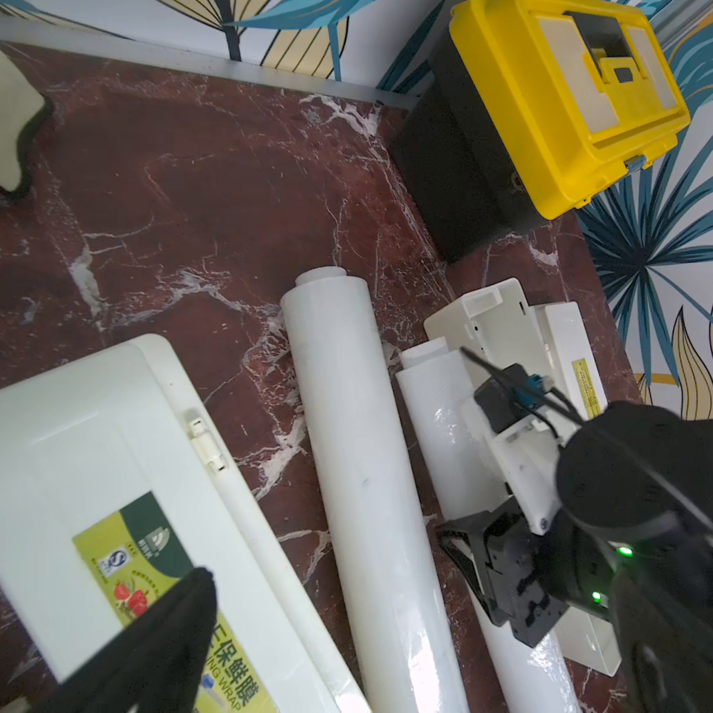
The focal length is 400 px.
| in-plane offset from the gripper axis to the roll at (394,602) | left by 1.0 centimetres / down by 16.4 centimetres |
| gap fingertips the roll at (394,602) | 19.3 centimetres |
